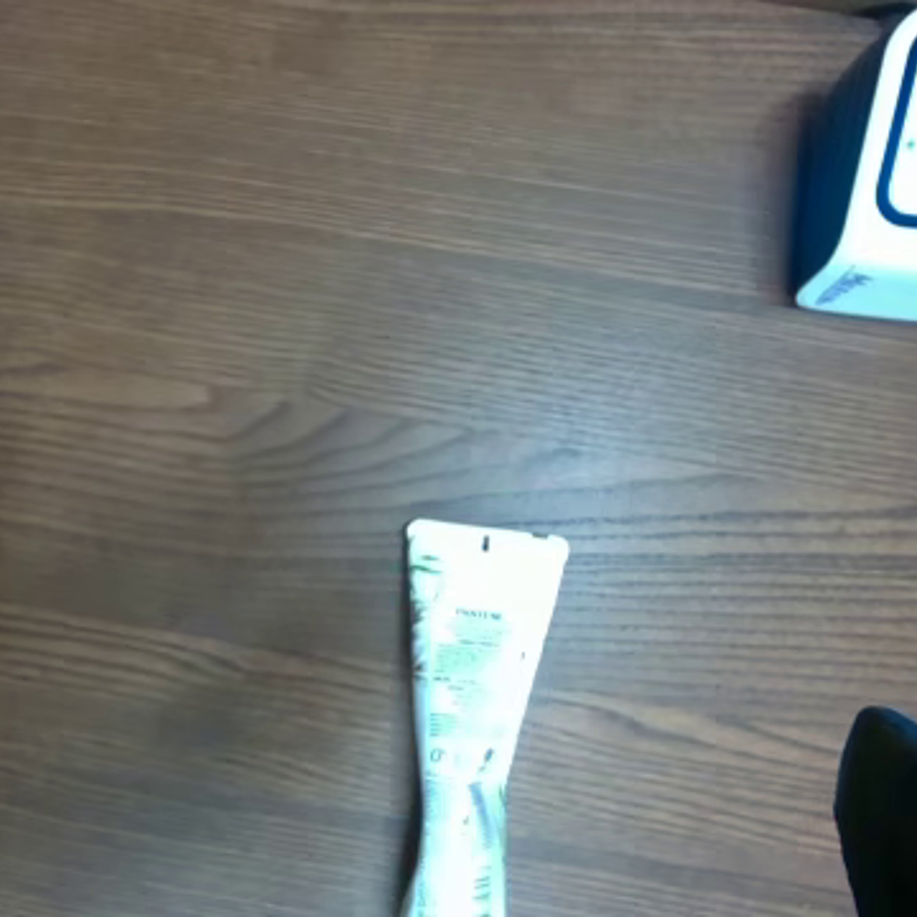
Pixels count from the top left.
Only counting the approach direction, the white tube is forward of the fingertip plane by 25.9 centimeters.
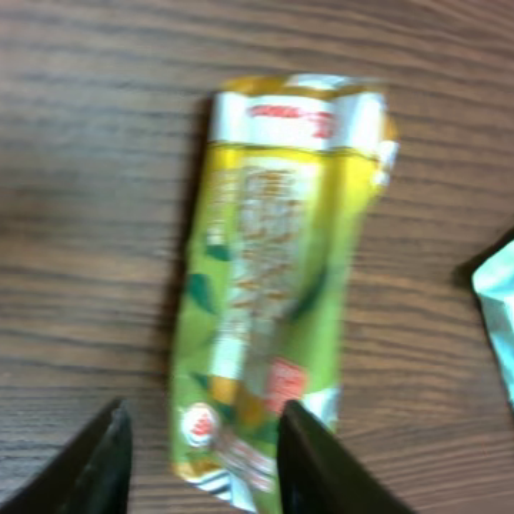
Only counting the approach direction, the packet located at (x=303, y=147) is forward of the fingertip plane by 7.5 centimeters.
